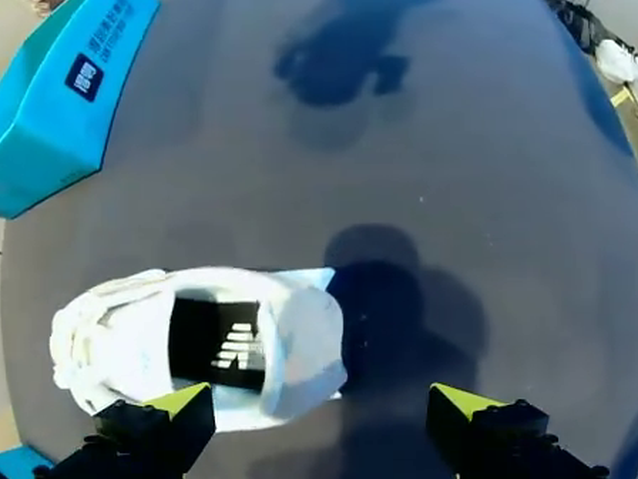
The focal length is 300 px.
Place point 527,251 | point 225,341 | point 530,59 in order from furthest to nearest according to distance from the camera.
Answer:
point 530,59 → point 527,251 → point 225,341

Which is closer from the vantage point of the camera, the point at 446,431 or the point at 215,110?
the point at 446,431

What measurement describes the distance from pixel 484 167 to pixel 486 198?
2.9 cm

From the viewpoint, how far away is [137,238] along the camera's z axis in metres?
0.26

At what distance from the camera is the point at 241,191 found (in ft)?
0.81

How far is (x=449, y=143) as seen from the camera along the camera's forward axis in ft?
0.76

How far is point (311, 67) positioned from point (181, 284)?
240mm

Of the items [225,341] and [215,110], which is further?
[215,110]

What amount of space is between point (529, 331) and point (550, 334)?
0.02 m

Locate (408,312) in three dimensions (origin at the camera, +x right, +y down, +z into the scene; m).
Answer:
(0.065, 0.052, 0.207)

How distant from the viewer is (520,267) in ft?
0.66

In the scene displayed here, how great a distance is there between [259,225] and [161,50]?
1.066ft

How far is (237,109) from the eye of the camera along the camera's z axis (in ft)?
0.88

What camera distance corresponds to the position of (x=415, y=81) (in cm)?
24.9

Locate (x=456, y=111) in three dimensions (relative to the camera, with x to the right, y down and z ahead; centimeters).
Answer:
(12.3, -11.9, 23.6)

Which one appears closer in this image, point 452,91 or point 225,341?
point 225,341

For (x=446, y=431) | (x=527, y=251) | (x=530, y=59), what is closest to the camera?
(x=446, y=431)

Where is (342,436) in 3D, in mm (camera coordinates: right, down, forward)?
(18, 149, 193)

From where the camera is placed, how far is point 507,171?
0.22 meters

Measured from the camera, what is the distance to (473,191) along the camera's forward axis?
0.22 metres

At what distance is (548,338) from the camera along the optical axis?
7.22 inches

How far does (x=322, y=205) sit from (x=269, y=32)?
236 millimetres

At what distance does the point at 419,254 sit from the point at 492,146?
0.403 feet
